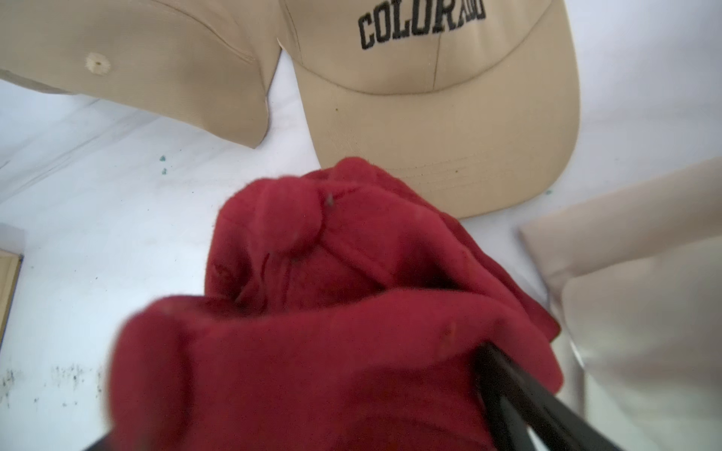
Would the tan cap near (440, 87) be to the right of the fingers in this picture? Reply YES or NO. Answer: YES
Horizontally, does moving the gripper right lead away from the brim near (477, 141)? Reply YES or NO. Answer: NO
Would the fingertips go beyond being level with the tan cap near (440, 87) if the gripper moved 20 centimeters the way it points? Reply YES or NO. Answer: YES
